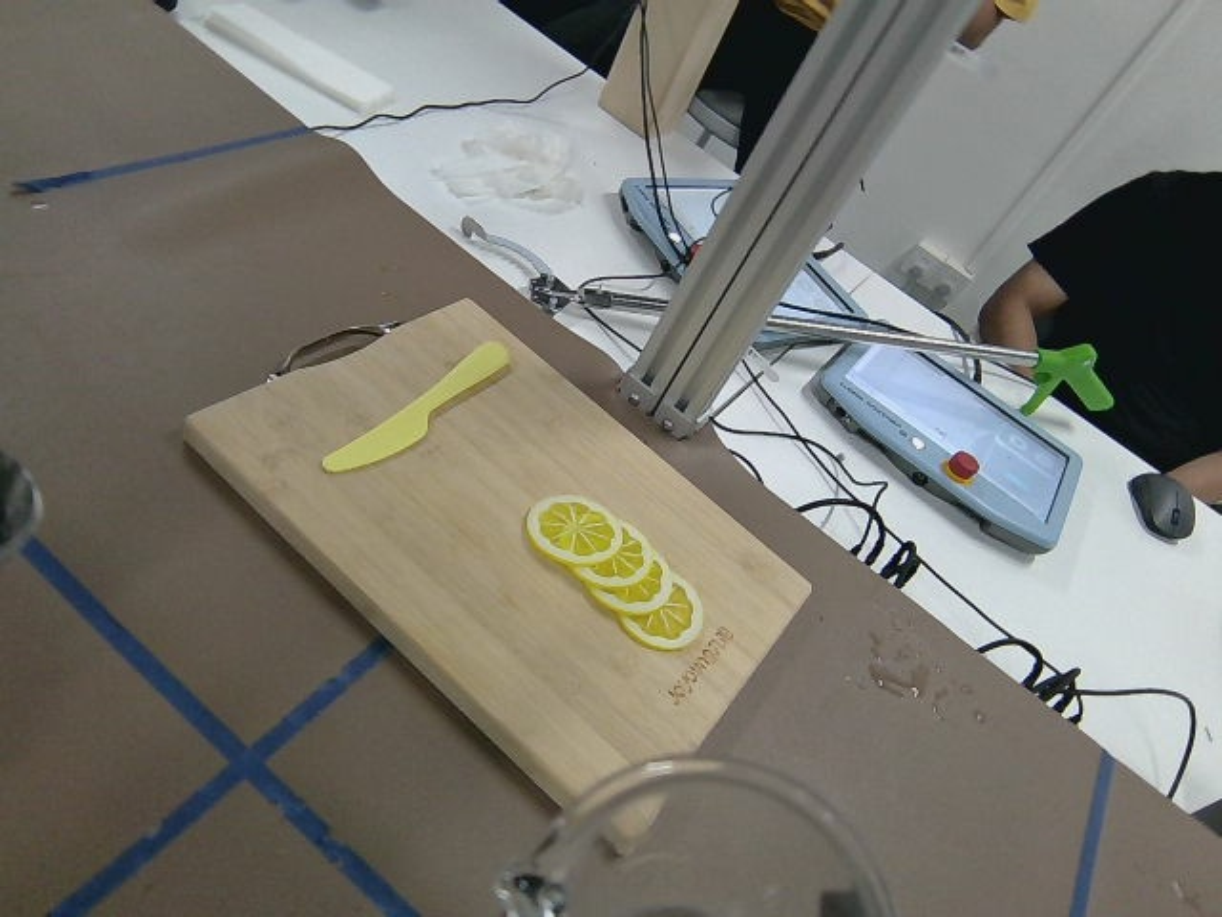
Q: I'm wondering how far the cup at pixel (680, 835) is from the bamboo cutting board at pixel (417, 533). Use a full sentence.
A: Going straight from the bamboo cutting board at pixel (417, 533) to the cup at pixel (680, 835) covers 25.7cm.
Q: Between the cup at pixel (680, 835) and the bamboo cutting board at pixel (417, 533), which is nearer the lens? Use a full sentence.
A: Of the two, the bamboo cutting board at pixel (417, 533) and the cup at pixel (680, 835), the one nearest the camera is the cup.
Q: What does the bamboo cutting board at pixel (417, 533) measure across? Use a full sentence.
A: The estimated width of the bamboo cutting board at pixel (417, 533) is 32.1cm.
